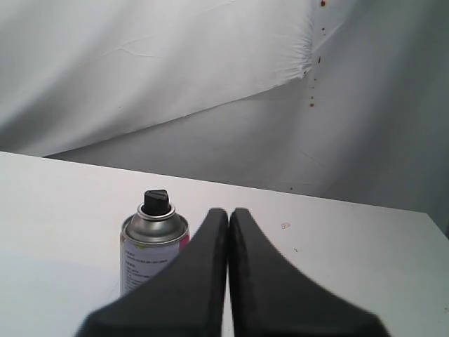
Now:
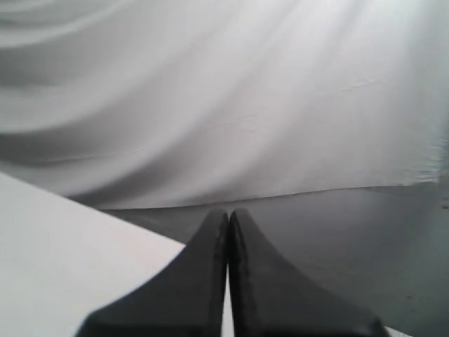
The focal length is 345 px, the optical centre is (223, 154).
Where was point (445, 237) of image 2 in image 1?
[316, 130]
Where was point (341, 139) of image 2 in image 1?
[222, 53]
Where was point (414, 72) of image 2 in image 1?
out of view
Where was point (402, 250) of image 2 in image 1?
[285, 149]
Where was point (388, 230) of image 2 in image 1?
[272, 133]
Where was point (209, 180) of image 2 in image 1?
[104, 113]
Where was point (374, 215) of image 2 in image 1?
[259, 121]
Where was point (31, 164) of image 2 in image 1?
out of view
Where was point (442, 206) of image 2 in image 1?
[310, 103]
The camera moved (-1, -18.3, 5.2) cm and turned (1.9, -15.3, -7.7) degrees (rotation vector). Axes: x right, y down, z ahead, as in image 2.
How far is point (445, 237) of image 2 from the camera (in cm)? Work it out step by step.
Same point in image 1: (316, 130)
Lens distortion: small
Without the rotation = (316, 130) rotated by (-1.9, 15.3, 7.7) degrees = (427, 160)
Parallax in y = 160 - 237 = -77 px
Pixels from centre = 160 - 154 = 6 px
Depth = (focal length · move down - pixels from centre · move ahead) / parallax = (345 · (-18.3) - 6 · 5.2) / (-77) = (-6313.5 - 31.2) / (-77) = -6344.7 / (-77) = 82.4 cm
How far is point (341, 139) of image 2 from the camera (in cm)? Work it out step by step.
Same point in image 1: (222, 53)
Lens distortion: small
Without the rotation = (222, 53) rotated by (-1.9, 15.3, 7.7) degrees = (329, 69)
Parallax in y = 69 - 139 = -70 px
Pixels from centre = 69 - 154 = -85 px
Depth = (focal length · move down - pixels from centre · move ahead) / parallax = (345 · (-18.3) - (-85) · 5.2) / (-70) = (-6313.5 - (-442)) / (-70) = -5871.5 / (-70) = 83.9 cm
